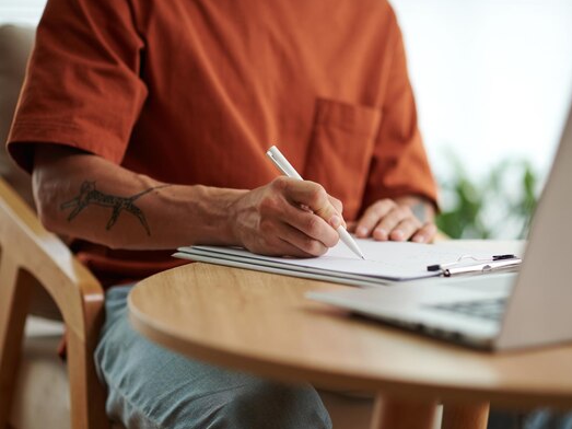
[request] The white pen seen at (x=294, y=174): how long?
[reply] 14.2 cm
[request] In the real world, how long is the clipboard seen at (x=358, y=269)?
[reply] 31.5 cm
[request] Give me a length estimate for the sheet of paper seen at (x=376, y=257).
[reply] 28.0 cm
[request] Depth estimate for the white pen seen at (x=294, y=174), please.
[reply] 124.9 cm
